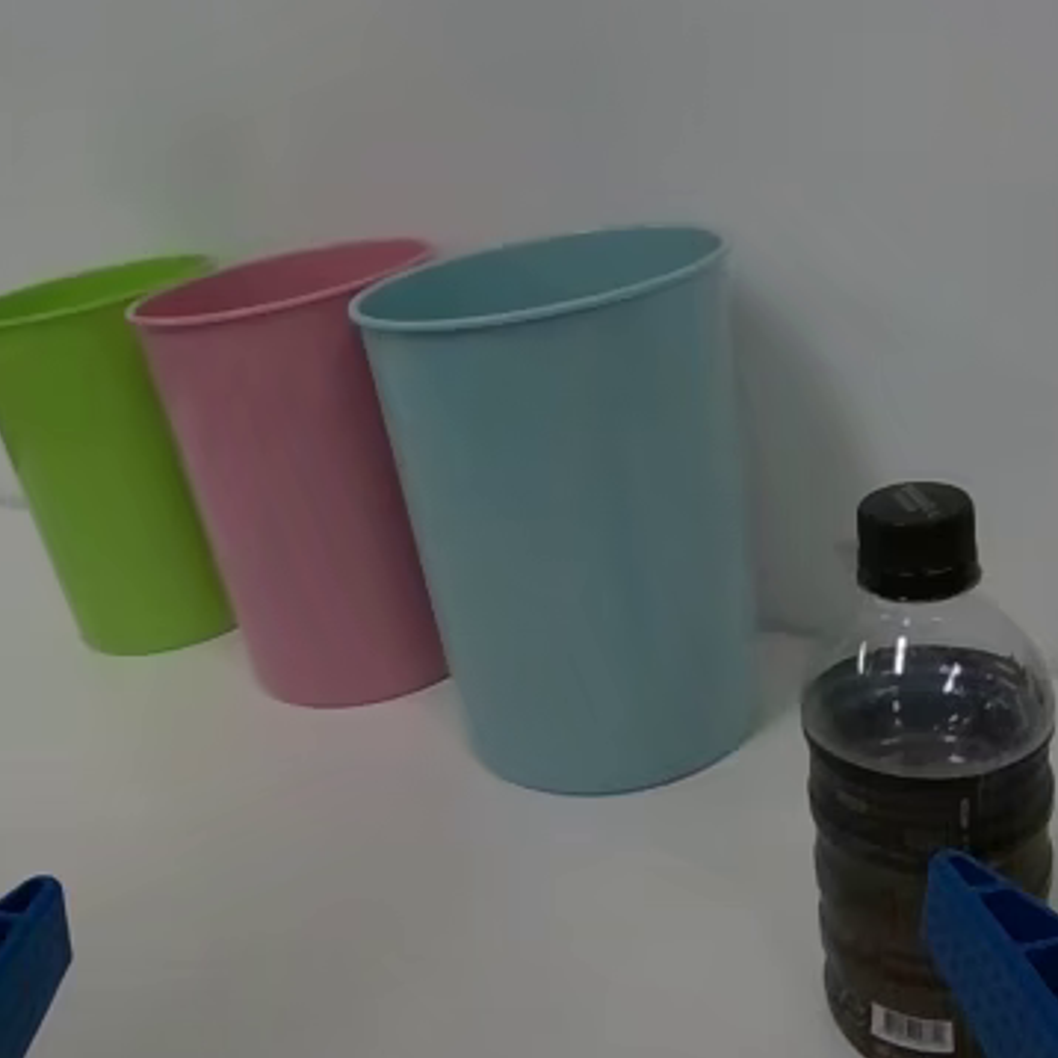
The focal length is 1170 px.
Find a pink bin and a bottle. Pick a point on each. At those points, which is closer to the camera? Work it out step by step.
Pink bin: at (297, 477), depth ≈ 56.2 cm
Bottle: at (929, 799), depth ≈ 30.3 cm
Compare the depths: 30.3 < 56.2
Answer: bottle
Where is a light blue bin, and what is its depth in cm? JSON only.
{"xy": [574, 506], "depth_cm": 45.5}
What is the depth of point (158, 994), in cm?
45.0
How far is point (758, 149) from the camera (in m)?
0.505
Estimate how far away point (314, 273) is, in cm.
66.3
